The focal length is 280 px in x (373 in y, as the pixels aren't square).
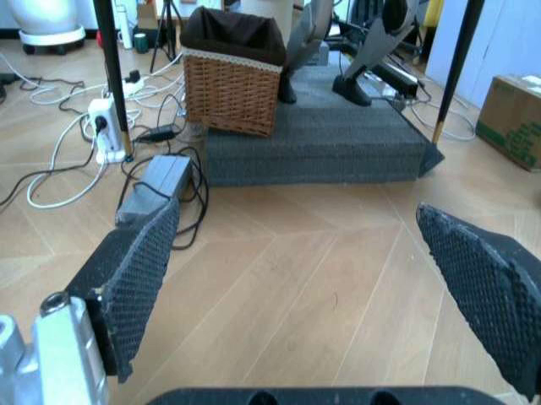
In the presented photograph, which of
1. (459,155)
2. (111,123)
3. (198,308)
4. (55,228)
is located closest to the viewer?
(198,308)

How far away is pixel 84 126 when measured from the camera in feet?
3.983

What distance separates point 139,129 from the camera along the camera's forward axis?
1222mm

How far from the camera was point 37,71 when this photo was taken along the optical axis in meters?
1.704

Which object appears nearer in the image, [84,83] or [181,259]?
[181,259]

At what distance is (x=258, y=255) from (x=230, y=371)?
10.09 inches

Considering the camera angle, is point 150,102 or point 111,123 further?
point 150,102

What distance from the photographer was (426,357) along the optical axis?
57.8cm

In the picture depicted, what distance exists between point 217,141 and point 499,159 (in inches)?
45.99

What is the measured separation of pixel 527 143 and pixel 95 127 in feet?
5.466

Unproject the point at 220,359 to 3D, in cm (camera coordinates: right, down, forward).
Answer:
(-10.0, 24.5, 56.4)

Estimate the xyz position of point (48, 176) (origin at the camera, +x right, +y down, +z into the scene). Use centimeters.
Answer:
(-77.8, -6.4, 95.9)

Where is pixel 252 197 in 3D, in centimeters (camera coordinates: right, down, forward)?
(-5.4, -1.1, 92.2)

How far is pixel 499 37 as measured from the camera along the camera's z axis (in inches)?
55.91

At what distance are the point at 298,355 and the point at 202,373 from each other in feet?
0.653

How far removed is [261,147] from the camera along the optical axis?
90.9 cm

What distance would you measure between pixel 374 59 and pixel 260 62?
531 millimetres

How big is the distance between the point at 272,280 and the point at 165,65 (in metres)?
1.595

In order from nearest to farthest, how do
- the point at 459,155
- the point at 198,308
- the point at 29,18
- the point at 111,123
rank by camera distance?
the point at 198,308 < the point at 111,123 < the point at 459,155 < the point at 29,18

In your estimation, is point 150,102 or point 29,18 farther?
point 29,18

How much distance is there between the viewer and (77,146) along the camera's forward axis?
1108 mm

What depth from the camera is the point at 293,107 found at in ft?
3.703

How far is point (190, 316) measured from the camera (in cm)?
62.4
